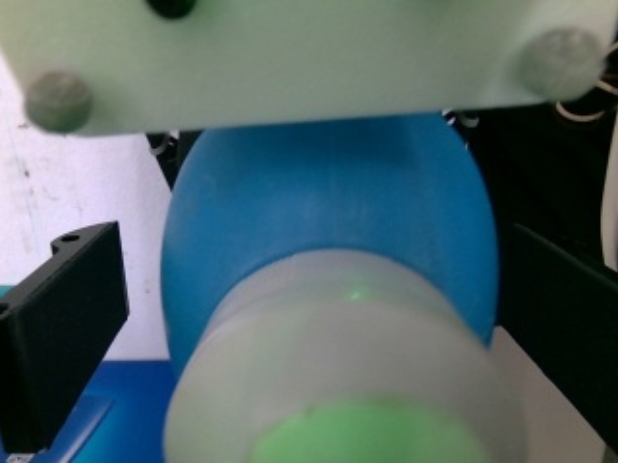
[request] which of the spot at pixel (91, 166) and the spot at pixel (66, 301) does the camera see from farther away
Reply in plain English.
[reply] The spot at pixel (91, 166) is farther.
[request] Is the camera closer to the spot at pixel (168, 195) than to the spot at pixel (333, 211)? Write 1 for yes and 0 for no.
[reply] 0
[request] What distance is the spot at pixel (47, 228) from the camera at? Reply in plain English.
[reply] The depth is 27.6 cm.
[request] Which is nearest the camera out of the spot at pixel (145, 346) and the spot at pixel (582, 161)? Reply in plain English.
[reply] The spot at pixel (145, 346) is the nearer one.
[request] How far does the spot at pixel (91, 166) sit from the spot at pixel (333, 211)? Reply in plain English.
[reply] Around 24.5 cm.
